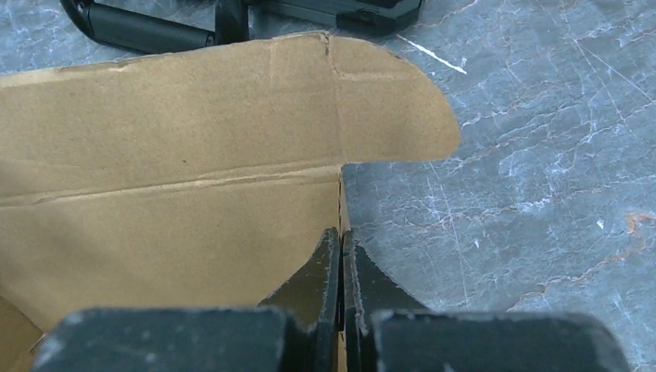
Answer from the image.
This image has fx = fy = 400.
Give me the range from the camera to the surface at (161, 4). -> ~29.6 cm.
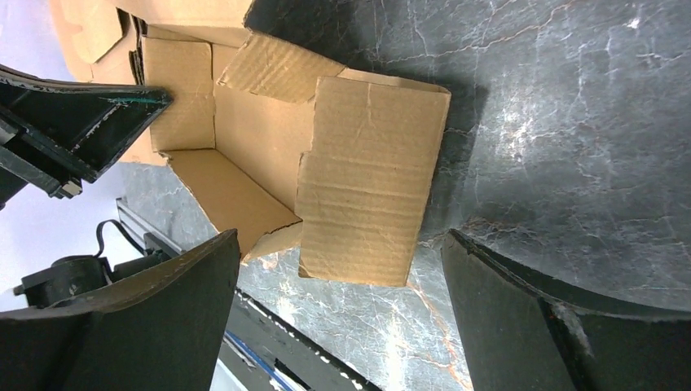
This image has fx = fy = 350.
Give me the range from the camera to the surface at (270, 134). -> ~23.0 cm.
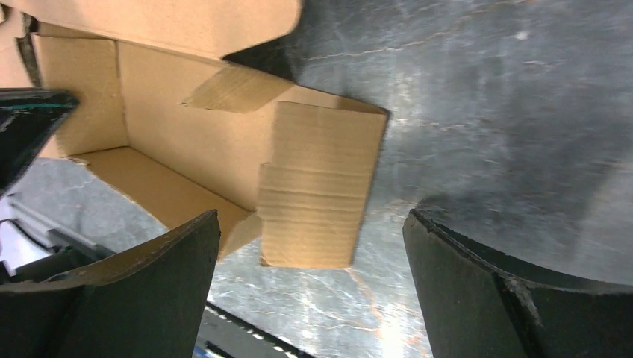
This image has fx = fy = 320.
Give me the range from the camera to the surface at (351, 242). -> ~17.0 cm.
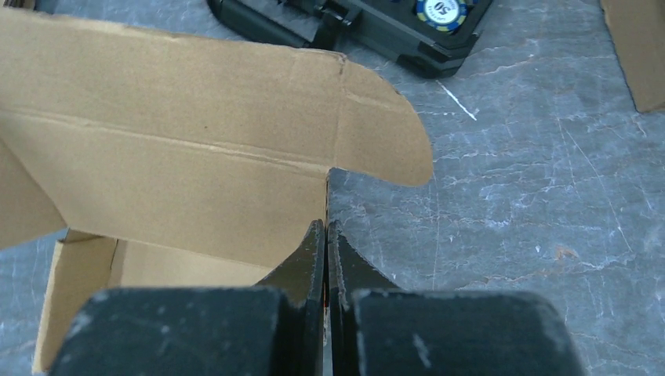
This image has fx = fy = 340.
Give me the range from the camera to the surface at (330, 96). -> ~12.2 cm.
